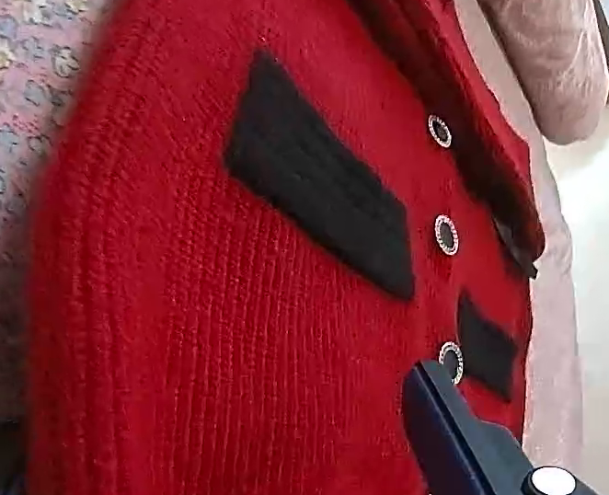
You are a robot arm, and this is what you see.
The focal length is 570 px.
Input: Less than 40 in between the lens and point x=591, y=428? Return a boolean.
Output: false
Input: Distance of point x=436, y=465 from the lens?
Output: 3.9 in
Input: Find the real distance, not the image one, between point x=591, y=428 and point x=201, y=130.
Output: 73.0 in
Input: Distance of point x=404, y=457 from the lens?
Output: 8.2 in
